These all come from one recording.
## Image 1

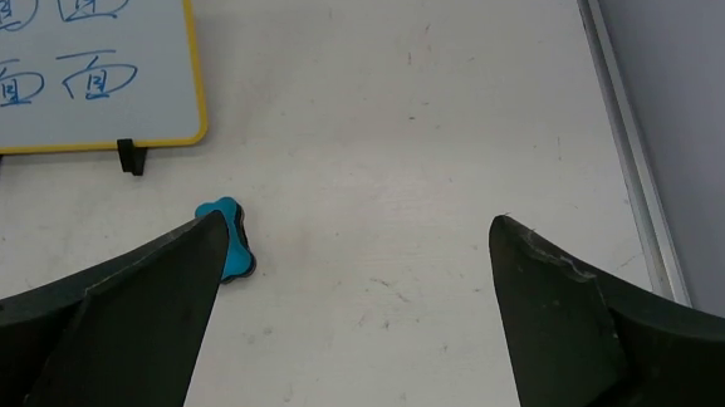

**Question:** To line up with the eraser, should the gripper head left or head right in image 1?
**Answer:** left

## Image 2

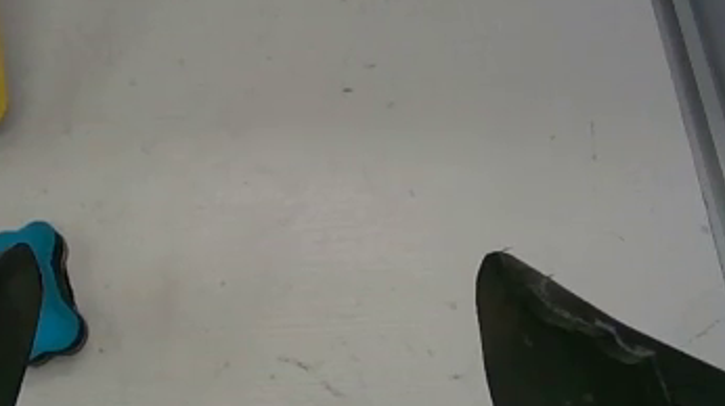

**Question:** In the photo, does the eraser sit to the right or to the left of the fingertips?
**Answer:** left

